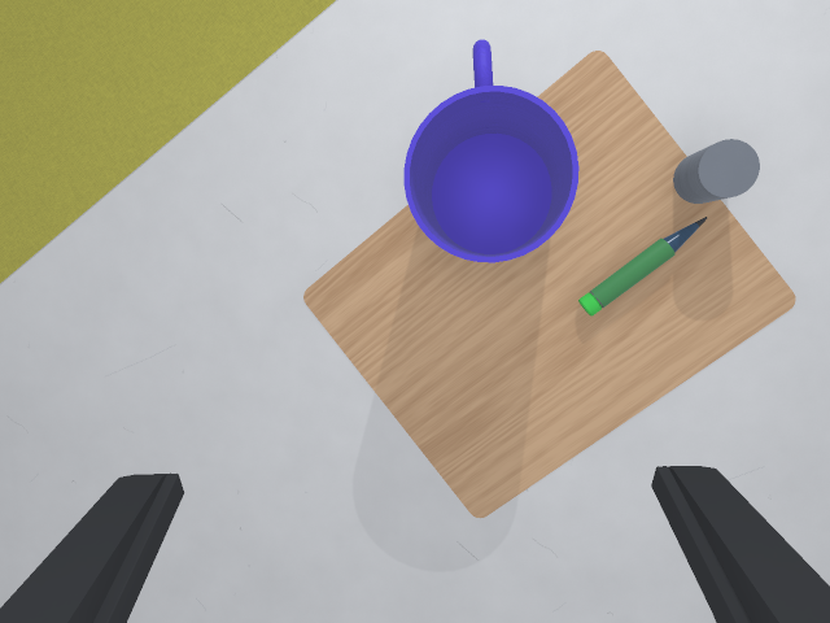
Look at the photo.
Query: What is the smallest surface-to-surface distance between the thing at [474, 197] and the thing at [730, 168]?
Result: about 7.7 centimeters
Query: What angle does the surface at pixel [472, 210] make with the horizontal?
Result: about 0 degrees
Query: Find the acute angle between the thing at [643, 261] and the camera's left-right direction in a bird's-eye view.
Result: about 39 degrees
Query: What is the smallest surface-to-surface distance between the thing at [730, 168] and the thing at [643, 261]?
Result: about 0.9 centimeters
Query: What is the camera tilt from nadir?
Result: about 10 degrees
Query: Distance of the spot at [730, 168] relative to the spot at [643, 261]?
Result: about 7.4 centimeters
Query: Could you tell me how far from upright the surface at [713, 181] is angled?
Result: about 90 degrees
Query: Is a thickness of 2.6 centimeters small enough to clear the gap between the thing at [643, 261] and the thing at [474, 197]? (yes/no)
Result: yes
